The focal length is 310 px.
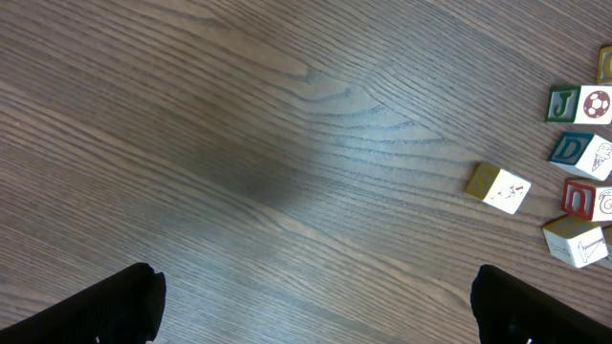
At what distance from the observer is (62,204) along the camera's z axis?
26.5 cm

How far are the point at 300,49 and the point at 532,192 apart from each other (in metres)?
0.248

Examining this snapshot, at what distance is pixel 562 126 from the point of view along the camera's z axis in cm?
27.6

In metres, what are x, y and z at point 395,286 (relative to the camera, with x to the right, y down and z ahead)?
(0.085, 0.109, 0.297)

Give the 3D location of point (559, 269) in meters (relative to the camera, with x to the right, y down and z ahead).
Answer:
(0.250, 0.096, 0.304)

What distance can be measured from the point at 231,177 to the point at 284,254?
0.280 ft

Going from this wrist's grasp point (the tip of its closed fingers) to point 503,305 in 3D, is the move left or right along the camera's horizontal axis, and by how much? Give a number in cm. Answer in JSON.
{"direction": "right", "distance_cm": 4.9}

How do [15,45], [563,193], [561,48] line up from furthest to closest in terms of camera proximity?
[563,193] > [561,48] > [15,45]

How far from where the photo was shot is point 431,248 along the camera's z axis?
0.958ft

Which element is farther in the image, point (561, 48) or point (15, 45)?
point (561, 48)

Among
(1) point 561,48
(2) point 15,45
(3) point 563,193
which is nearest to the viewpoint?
(2) point 15,45

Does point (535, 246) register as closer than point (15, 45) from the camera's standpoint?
No

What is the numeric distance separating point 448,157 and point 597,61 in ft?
0.496

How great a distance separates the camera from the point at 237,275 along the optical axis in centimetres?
28.6

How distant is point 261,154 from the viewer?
26.6cm

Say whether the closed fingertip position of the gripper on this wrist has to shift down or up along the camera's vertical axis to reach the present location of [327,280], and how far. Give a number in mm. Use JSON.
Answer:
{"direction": "down", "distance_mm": 68}

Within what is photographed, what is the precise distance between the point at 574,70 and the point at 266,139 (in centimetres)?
27.4

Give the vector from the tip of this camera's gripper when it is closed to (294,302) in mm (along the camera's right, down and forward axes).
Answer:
(-11, 90, 199)

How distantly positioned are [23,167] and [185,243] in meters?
0.146

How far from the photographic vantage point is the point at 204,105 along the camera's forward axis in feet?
0.839

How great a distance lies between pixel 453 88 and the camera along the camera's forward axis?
265mm

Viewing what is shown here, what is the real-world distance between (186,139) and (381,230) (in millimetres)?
189

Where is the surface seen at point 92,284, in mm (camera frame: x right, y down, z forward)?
(-196, 102, 280)

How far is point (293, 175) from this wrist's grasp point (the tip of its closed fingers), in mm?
179

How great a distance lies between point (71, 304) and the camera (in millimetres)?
69

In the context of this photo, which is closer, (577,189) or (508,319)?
(508,319)

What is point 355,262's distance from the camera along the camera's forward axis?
0.290 m
